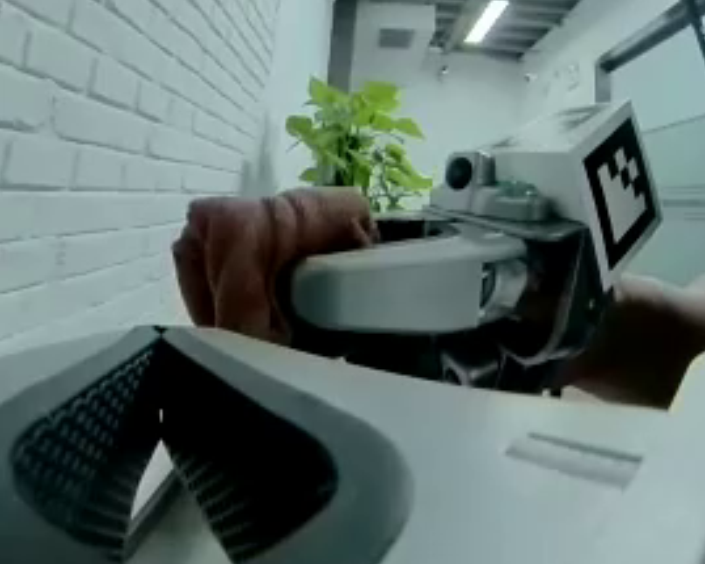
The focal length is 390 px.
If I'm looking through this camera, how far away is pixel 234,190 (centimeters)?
~117.7 centimeters
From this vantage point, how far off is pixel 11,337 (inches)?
~14.8 inches
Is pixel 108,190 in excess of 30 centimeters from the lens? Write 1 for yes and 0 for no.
1
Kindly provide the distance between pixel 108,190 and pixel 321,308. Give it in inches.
~19.7 inches
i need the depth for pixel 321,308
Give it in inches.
~6.0 inches
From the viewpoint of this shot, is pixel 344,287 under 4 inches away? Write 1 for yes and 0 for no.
0
